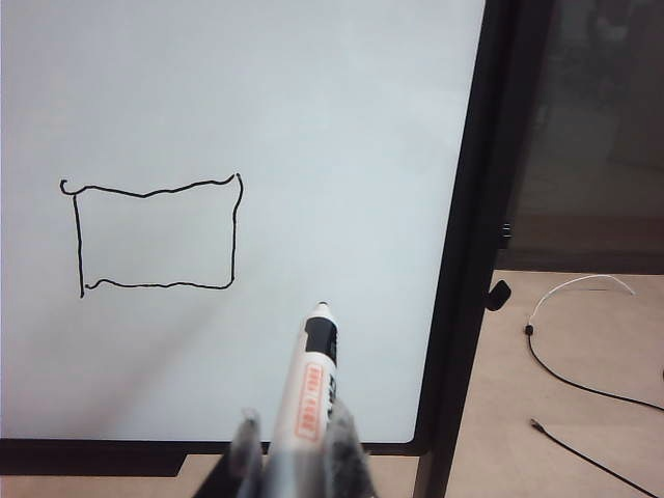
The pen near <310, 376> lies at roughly 11.6 cm from the camera.
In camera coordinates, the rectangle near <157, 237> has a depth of 35.1 cm.
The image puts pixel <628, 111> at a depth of 181.9 cm.
